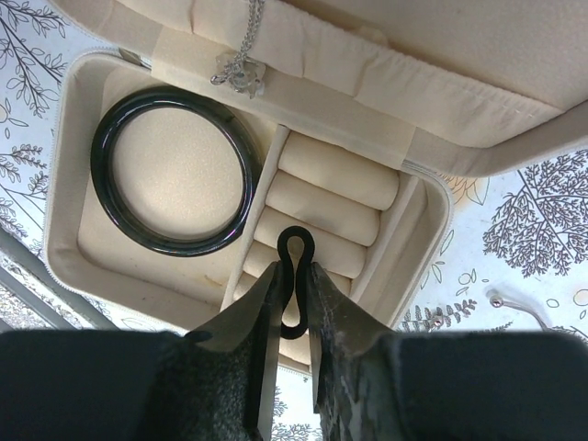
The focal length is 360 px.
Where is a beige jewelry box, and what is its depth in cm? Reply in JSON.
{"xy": [390, 94], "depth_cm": 11.2}
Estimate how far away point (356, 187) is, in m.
0.140
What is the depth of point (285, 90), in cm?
12.6
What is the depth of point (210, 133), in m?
0.156
